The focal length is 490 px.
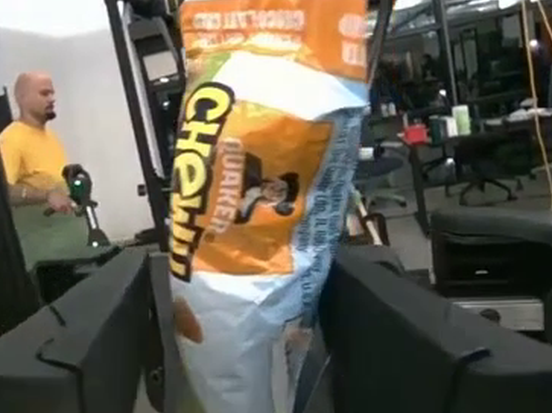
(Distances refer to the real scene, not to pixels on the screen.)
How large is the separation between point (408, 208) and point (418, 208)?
19.4 centimetres

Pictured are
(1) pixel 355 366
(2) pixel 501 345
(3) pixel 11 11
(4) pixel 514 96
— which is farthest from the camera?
(4) pixel 514 96

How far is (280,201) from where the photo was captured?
83 mm

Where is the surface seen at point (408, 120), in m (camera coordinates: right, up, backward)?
(1.082, 0.726, -4.345)

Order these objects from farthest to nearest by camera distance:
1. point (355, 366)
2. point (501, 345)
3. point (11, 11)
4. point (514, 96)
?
point (514, 96) > point (11, 11) > point (355, 366) > point (501, 345)

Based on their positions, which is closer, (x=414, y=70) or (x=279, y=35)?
(x=279, y=35)

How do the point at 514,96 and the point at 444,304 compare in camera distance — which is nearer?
the point at 444,304

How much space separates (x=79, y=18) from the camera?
157.06 inches

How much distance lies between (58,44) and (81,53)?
20.4cm

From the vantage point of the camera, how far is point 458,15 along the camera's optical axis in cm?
491.4

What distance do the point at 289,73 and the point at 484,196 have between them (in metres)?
5.289

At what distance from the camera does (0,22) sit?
3.473m

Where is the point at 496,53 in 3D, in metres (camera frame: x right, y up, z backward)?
(2.027, 1.436, -4.929)

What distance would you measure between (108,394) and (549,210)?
4.940m

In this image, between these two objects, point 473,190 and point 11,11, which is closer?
point 11,11

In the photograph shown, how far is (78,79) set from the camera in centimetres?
396.1

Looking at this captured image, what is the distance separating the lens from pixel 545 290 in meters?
0.168

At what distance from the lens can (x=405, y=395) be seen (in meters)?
0.077

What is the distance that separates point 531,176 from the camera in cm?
496.2

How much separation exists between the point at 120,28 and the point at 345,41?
6.103ft

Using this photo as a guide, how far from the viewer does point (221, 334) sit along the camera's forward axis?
8.7cm

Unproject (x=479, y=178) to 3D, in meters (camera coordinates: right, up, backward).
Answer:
(1.859, 0.272, -4.954)
